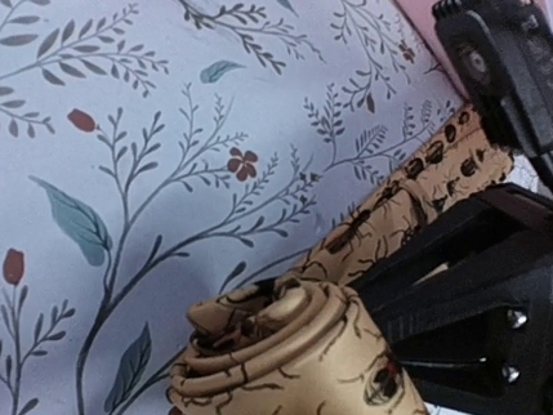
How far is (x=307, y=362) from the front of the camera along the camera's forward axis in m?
0.082

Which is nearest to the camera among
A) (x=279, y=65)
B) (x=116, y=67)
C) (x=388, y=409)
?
(x=388, y=409)

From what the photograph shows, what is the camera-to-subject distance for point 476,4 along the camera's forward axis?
0.104 m

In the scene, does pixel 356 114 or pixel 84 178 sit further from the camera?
pixel 356 114

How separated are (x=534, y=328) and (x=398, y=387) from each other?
5.5 cm

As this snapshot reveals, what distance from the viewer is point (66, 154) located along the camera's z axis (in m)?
0.121

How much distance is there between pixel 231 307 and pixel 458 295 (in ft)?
0.210

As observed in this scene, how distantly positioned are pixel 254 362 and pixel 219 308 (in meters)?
0.021

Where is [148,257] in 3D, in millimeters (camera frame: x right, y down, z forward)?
(-40, 15, 132)

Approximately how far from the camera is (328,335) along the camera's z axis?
0.278 feet

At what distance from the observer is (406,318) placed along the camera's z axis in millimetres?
122

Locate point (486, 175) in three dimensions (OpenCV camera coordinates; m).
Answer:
(0.153, -0.024, 0.296)

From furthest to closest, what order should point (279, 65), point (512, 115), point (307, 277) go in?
point (279, 65)
point (307, 277)
point (512, 115)

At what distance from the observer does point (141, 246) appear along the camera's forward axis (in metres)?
0.131

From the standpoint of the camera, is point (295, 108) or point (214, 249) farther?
point (295, 108)

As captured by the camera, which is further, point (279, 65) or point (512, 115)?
point (279, 65)

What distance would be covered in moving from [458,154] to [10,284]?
270mm

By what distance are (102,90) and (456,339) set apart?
0.148 m

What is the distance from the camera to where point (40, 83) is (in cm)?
11.9

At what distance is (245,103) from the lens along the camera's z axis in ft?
0.569

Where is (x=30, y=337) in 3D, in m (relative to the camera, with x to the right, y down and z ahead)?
(-0.067, 0.034, 0.103)

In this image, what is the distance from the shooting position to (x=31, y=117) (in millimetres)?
116

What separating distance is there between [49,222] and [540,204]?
0.162 m
